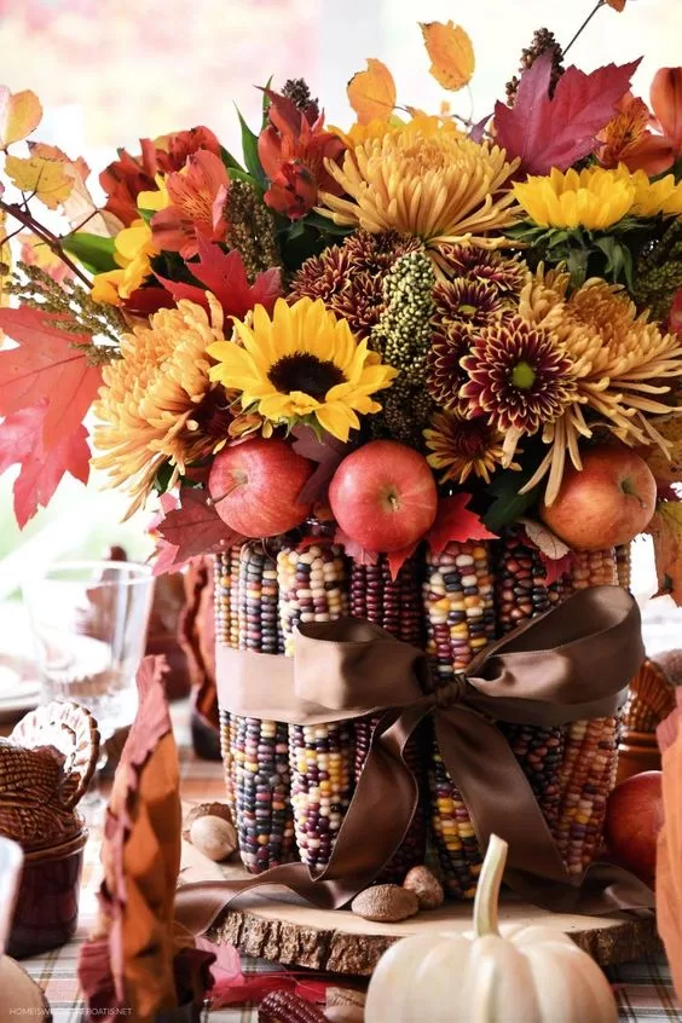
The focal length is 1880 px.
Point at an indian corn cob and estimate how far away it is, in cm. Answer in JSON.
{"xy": [448, 659], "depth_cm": 121.1}
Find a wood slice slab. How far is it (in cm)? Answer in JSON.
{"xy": [366, 938], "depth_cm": 116.6}
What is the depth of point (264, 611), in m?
1.252
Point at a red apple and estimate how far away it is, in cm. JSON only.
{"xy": [383, 496], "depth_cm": 114.8}
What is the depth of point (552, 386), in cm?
113.7
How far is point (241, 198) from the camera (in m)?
1.181
